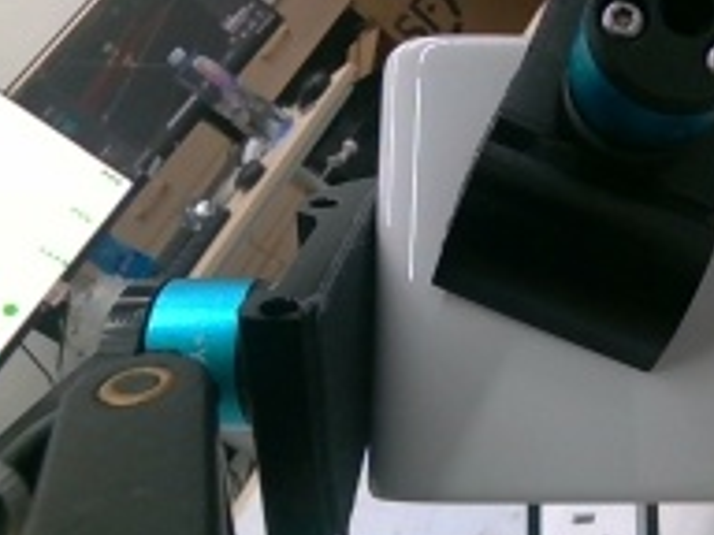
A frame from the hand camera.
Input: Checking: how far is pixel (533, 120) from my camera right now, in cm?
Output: About 8.1 cm.
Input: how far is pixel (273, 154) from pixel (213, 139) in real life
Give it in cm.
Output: About 107.2 cm.
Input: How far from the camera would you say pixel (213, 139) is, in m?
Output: About 2.674 m.
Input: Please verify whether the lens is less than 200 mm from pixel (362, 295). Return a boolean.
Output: True
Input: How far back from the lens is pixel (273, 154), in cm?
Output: About 165.6 cm.
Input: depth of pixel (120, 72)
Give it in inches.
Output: About 72.1 in.
